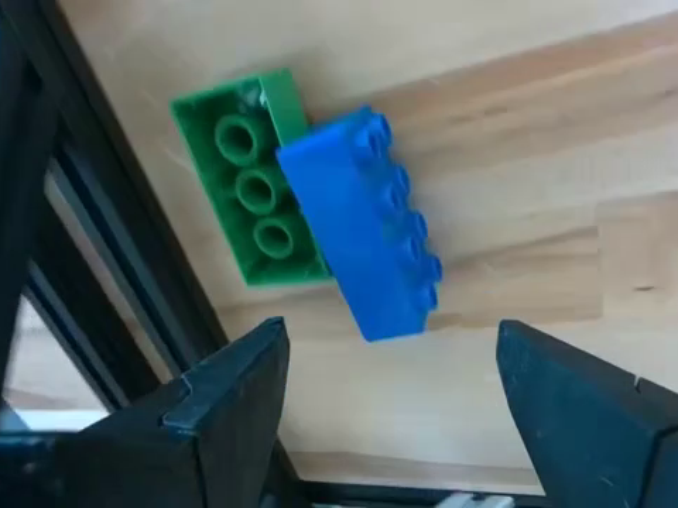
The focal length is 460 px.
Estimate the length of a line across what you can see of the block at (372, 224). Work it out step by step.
Actual size ≈ 6.5 cm
Endpoints: (324, 125), (423, 329)
Size in pixels = √((423 - 324)² + (329 - 125)²) = 227 px
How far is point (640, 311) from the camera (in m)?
0.148
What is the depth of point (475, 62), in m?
0.124
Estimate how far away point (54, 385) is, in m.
0.256
